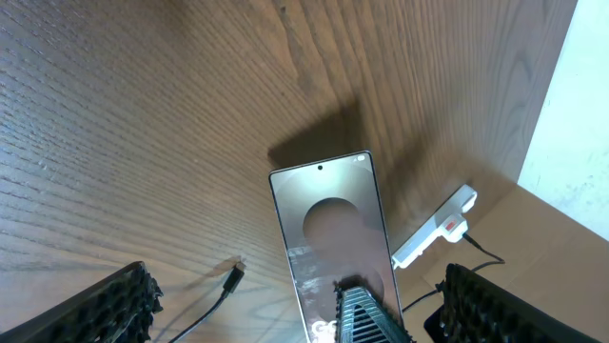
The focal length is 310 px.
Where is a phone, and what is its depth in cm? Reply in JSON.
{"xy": [328, 208], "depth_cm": 22.3}
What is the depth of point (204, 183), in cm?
21.7
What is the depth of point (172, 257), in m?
0.24
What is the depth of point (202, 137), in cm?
19.3
